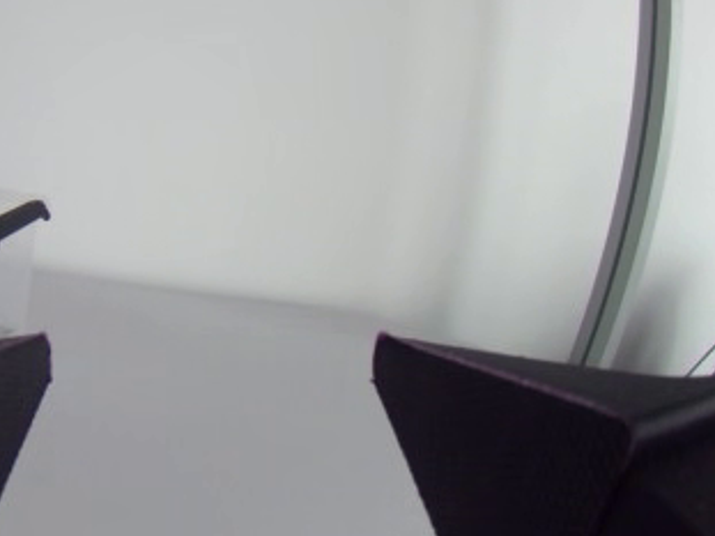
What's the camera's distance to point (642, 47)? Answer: about 24.2 inches
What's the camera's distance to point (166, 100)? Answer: about 27.4 inches
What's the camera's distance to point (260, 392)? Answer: about 21.9 inches
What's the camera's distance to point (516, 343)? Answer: about 38.5 inches
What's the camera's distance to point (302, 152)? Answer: about 30.3 inches
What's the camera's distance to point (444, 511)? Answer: about 3.5 inches
